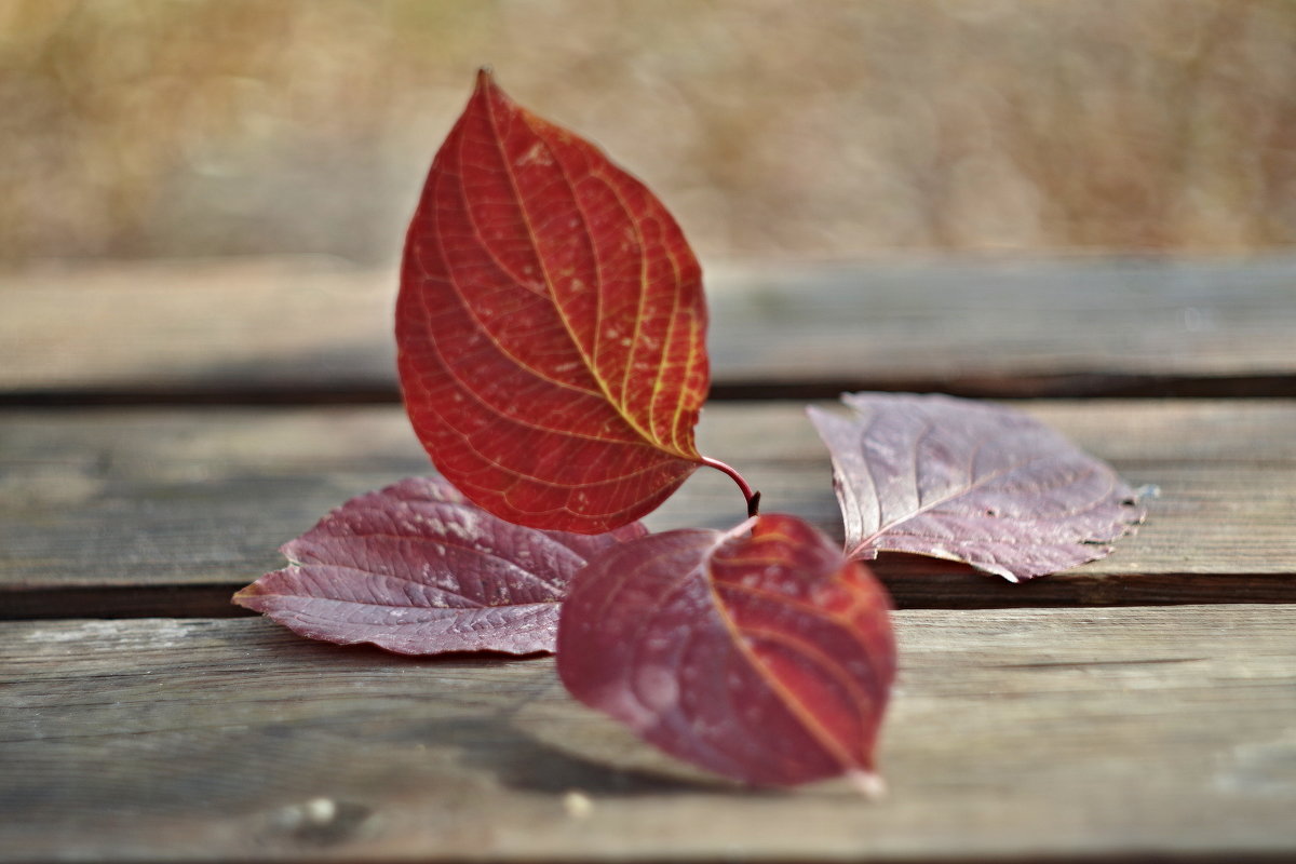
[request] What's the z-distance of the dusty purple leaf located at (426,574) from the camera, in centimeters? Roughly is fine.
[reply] 26
